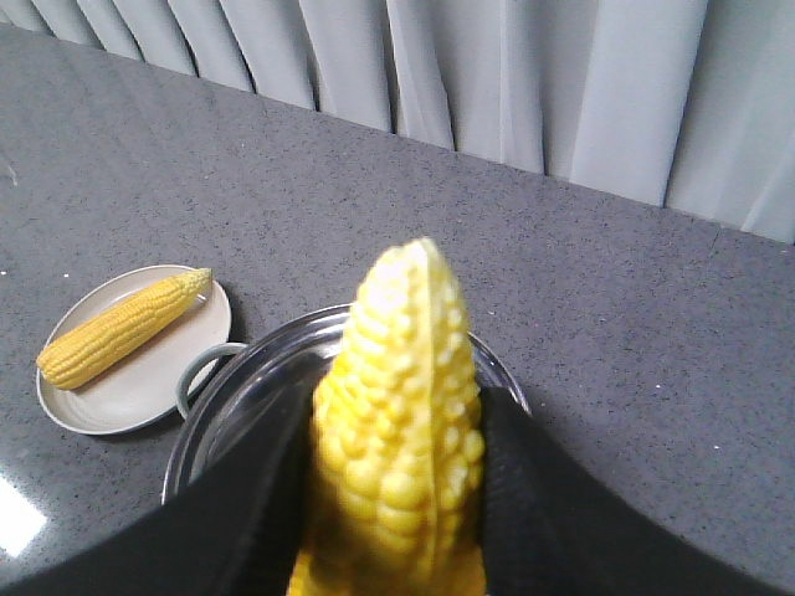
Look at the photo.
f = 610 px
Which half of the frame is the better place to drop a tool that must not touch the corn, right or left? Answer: right
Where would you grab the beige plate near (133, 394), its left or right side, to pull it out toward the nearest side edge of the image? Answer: left
